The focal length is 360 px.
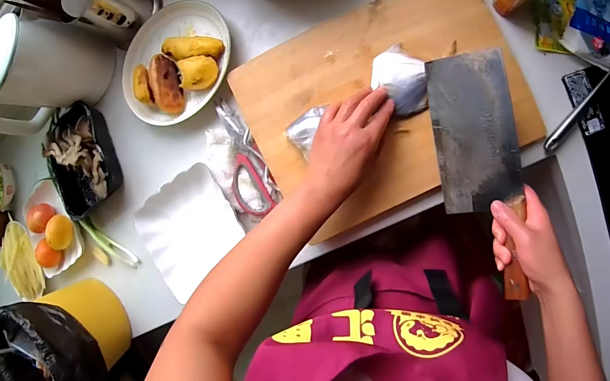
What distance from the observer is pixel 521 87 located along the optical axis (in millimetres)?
426

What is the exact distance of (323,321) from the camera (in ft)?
0.96

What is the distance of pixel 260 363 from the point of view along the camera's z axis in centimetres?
25.2

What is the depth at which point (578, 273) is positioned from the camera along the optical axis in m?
0.48

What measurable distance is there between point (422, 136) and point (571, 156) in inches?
9.70

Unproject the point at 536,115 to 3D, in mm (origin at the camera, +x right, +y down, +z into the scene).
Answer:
(327, -120, 430)

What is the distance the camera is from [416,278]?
436 millimetres

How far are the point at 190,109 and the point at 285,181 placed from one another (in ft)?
0.64

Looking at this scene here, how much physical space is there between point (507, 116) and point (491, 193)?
0.09 metres

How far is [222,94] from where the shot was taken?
1.698 feet

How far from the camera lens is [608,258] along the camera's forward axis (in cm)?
43.1

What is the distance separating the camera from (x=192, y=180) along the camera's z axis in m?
0.53

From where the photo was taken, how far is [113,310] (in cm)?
54.3

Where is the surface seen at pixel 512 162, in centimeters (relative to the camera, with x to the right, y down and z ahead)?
(22.9, -3.7, 35.1)

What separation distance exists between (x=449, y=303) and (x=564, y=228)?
309 mm

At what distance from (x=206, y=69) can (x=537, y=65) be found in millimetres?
494

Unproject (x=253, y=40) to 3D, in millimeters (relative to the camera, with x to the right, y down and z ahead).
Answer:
(-87, -232, 517)
